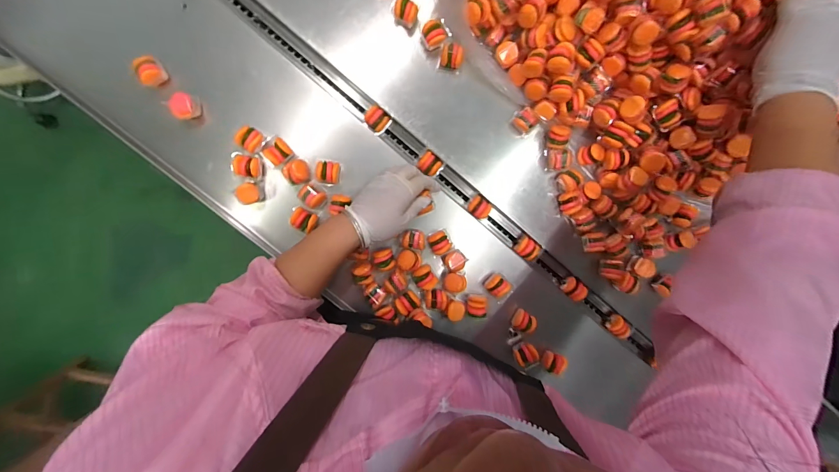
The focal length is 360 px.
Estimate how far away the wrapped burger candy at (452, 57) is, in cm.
51.5
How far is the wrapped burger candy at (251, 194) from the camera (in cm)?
50.1
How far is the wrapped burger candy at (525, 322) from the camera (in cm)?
55.5
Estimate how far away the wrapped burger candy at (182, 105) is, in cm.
48.8
